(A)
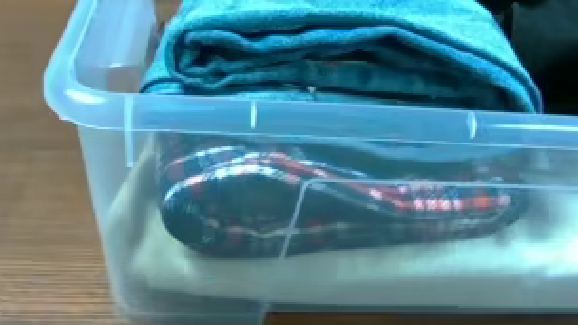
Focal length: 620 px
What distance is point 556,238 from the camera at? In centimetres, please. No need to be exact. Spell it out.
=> twenty-eight centimetres
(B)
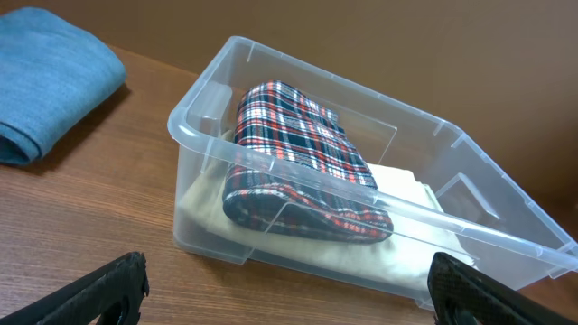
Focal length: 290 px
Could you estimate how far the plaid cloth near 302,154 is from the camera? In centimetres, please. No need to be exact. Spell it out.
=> thirty centimetres
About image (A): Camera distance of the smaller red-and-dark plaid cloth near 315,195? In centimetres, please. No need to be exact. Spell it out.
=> twenty-four centimetres
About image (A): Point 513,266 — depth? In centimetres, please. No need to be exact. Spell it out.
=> twenty-nine centimetres
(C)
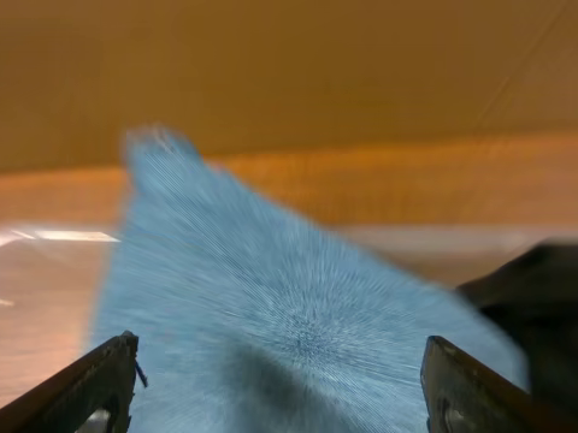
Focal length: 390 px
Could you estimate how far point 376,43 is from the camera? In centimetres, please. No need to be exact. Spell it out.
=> twenty-three centimetres
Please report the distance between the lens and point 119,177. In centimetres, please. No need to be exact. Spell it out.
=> thirty-two centimetres
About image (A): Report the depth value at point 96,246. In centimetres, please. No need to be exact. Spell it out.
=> thirty-three centimetres
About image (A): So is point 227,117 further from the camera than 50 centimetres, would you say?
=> no
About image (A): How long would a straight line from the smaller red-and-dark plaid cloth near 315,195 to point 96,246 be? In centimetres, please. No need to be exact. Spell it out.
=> fifteen centimetres
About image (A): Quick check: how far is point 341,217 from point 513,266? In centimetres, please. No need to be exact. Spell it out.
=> nine centimetres
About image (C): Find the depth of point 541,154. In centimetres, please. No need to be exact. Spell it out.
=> thirty-one centimetres
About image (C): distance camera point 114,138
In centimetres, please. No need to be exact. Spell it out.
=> thirty centimetres
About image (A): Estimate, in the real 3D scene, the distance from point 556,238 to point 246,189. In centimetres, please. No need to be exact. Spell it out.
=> fifteen centimetres
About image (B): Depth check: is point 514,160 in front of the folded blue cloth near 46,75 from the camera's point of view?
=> no
